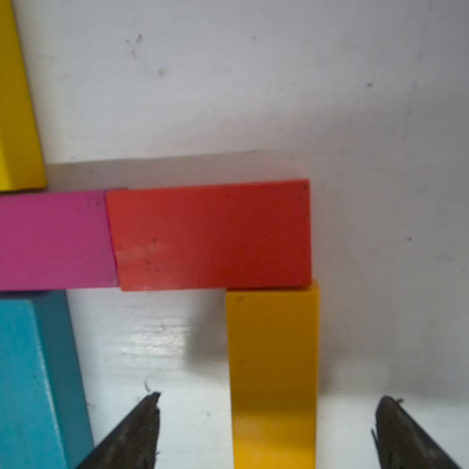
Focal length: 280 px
How long does the red block at pixel <199, 237> measure from end to end? That's around 61 mm.
What depth does the camera see the blue block at pixel <17, 327> at? Somewhere near 98 mm.
For my lab report, what is the width of the red block at pixel <199, 237>? I'd say 29 mm.
